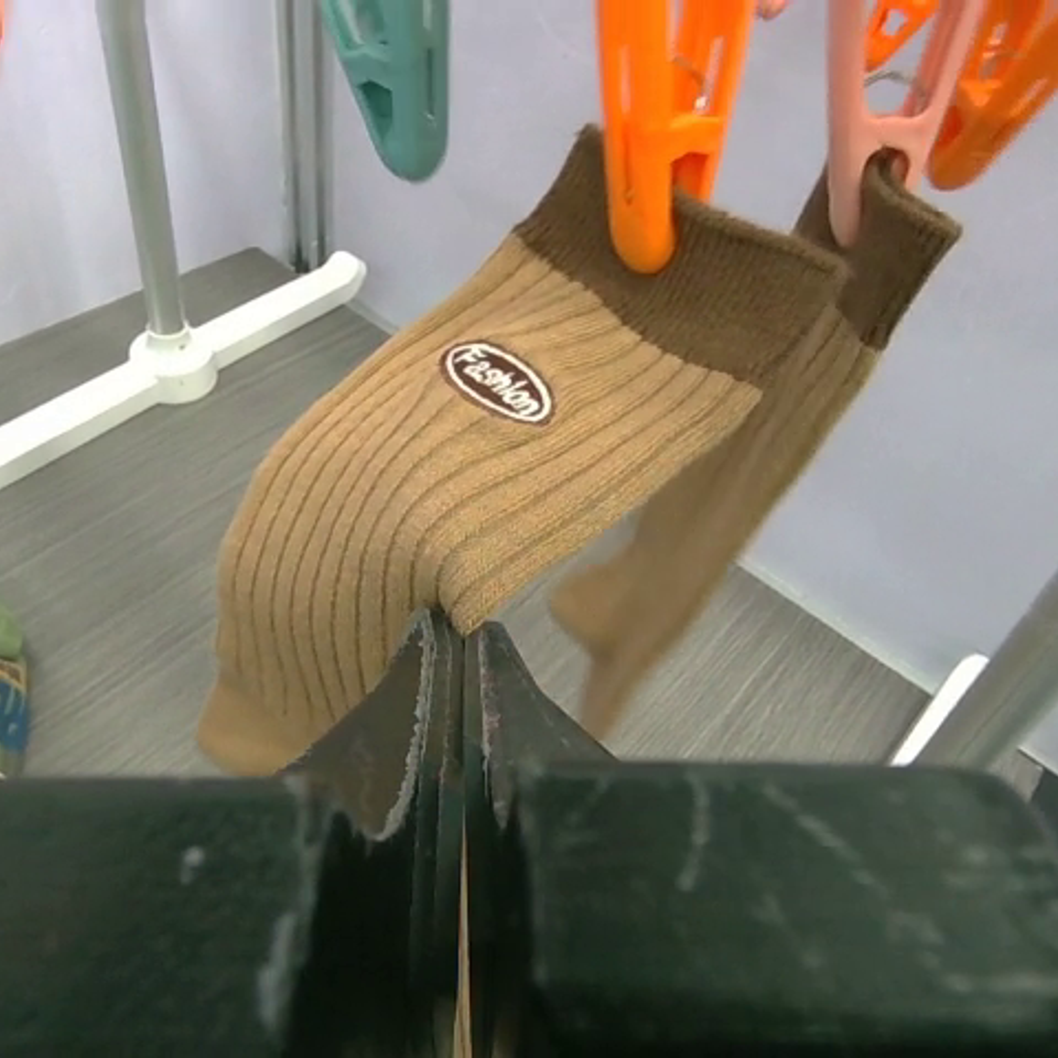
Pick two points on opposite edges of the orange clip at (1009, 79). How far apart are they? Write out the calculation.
Real span ≈ 1.7 cm
Edges: (973, 50), (1041, 106)
Apparent span = √((1041 − 973)² + (106 − 50)²) = 88 px
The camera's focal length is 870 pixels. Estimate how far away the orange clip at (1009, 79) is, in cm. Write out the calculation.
Distance = focal length × real span / apparent span = 870 × 1.7 / 88 = 16.8 cm
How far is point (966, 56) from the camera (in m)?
0.169
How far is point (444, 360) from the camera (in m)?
0.160
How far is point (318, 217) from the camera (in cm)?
74.5
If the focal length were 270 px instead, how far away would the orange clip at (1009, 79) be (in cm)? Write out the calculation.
Distance = focal length × real span / apparent span = 270 × 1.7 / 88 = 5.2 cm
